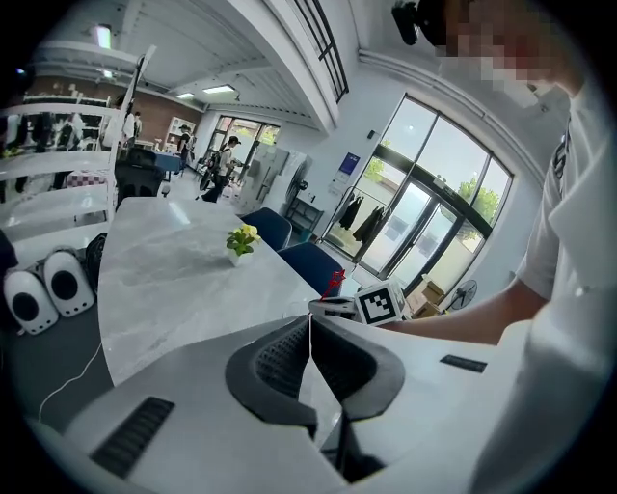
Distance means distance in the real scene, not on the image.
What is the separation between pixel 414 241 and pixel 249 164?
5.596 meters

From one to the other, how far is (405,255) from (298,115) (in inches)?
187.07

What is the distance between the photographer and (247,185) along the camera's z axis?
3721 millimetres

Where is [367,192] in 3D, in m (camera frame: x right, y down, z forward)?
(1.456, -1.352, 3.399)

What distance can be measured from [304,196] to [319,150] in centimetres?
123.8

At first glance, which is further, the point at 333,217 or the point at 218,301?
the point at 333,217

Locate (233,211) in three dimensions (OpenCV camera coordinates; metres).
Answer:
(-1.994, -0.903, 3.516)

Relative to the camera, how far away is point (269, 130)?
3974mm

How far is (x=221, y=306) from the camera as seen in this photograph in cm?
35.4

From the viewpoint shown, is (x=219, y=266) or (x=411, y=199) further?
(x=411, y=199)

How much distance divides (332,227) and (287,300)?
3535 mm

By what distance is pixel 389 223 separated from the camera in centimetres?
342.1

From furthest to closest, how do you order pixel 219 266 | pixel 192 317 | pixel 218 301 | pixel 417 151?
1. pixel 417 151
2. pixel 219 266
3. pixel 218 301
4. pixel 192 317

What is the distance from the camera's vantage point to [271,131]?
155.84 inches

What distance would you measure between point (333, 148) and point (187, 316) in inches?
157.13

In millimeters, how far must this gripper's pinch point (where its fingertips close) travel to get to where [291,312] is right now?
404

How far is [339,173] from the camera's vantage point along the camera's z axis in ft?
10.651

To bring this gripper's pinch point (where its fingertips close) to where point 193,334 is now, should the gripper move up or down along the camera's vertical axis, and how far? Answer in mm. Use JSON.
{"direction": "down", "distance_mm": 149}

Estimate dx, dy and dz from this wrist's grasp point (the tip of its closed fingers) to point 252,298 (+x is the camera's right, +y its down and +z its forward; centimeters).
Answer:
(-19.2, 11.4, 32.3)

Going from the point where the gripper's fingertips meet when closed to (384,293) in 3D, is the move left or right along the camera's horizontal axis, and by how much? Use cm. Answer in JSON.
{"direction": "right", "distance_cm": 11.4}

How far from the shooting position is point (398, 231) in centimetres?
338.3

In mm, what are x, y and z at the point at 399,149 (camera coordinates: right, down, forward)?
(2234, -2422, 2895)

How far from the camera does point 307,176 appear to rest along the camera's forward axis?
11.592 ft

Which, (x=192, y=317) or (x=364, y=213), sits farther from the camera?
(x=364, y=213)

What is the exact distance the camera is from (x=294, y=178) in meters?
2.540

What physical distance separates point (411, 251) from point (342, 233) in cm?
189.0

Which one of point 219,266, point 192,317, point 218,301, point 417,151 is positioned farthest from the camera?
point 417,151
